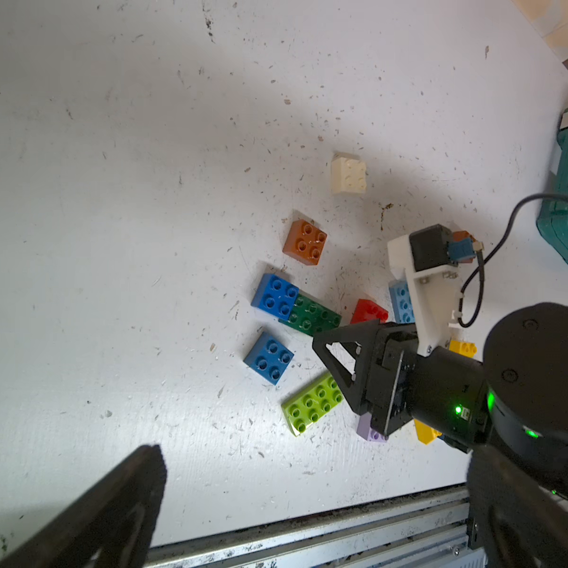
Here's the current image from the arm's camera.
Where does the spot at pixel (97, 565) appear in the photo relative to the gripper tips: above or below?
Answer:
below
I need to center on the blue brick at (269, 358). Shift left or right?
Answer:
left
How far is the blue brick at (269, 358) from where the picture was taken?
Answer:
29 cm
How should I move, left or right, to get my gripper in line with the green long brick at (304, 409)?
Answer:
left
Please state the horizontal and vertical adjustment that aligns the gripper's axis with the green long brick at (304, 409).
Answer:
left 1 cm / down 16 cm
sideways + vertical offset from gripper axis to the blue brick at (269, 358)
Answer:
left 4 cm / down 10 cm
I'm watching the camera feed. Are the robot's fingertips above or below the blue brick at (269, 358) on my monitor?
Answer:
below
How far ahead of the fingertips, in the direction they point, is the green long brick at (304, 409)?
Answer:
16 cm
